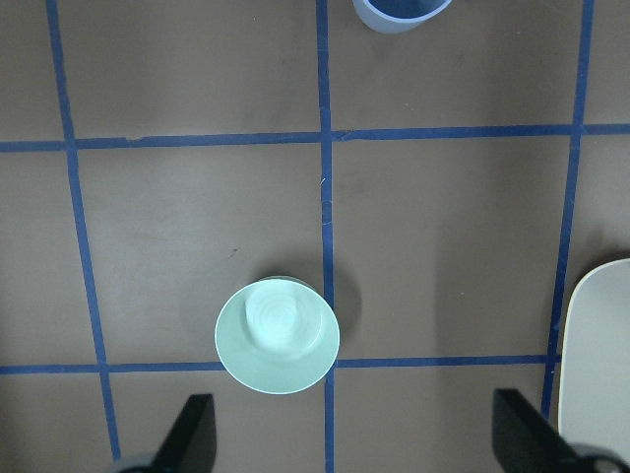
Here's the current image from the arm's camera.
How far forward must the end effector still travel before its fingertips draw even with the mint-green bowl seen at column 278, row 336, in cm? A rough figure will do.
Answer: 31 centimeters
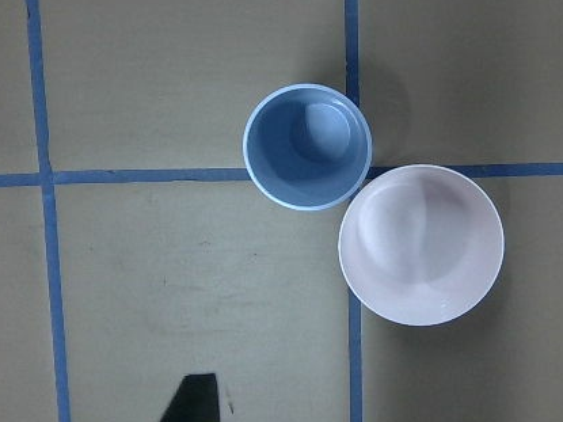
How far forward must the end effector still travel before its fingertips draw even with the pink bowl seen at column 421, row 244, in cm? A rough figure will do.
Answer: 33 centimeters
